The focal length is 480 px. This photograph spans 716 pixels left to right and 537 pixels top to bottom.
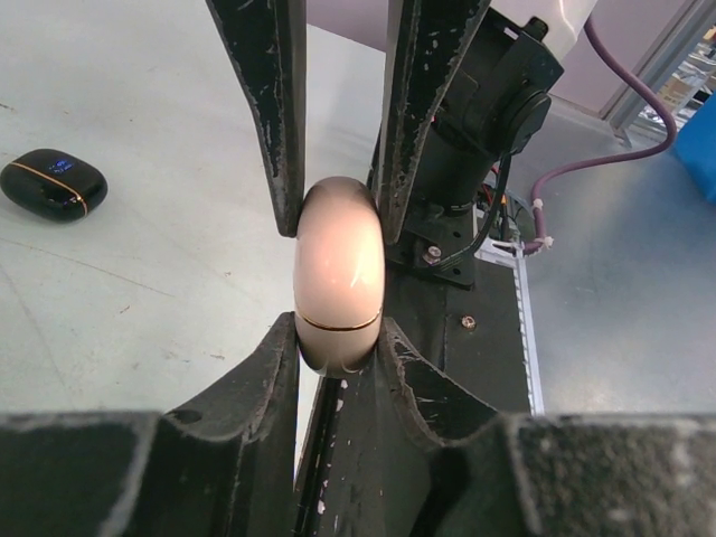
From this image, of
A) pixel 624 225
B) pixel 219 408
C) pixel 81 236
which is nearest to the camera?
pixel 219 408

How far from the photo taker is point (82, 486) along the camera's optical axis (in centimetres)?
3.1

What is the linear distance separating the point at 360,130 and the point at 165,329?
10.91 inches

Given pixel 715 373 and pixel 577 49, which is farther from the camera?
pixel 577 49

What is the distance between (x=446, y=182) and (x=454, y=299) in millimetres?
91

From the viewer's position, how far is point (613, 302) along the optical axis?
15.60 inches

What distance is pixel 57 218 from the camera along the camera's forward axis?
281 millimetres

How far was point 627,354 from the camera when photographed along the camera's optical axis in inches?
14.16

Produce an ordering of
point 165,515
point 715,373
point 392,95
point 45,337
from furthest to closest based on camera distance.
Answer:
point 715,373 → point 45,337 → point 392,95 → point 165,515

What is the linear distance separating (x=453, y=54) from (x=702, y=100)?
0.76 meters

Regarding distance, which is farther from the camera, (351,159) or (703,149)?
(703,149)

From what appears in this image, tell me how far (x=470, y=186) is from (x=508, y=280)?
0.08m

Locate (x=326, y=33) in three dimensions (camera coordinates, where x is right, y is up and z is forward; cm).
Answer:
(-3.9, 28.3, 57.6)

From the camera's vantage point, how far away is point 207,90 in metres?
0.42

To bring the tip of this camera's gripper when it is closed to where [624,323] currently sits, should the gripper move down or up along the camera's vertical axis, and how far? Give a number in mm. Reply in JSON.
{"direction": "down", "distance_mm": 26}

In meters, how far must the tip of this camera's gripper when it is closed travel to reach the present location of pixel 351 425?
0.13

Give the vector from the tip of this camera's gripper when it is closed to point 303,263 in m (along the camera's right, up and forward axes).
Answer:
(-0.009, 0.019, -0.028)

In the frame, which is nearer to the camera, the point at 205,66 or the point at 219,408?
the point at 219,408

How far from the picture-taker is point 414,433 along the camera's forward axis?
0.07m

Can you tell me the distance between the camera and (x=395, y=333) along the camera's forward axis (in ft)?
0.42

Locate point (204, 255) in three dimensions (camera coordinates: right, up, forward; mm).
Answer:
(-98, 8, 304)

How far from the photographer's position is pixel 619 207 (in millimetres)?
506

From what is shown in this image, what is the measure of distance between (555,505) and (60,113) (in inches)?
16.28

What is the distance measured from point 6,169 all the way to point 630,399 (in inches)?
16.67

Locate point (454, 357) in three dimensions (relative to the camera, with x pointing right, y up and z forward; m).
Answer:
(0.061, -0.056, 0.305)

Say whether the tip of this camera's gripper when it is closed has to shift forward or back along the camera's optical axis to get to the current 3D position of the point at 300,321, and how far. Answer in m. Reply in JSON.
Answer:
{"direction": "back", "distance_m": 0.027}

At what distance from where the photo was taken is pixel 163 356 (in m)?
0.25
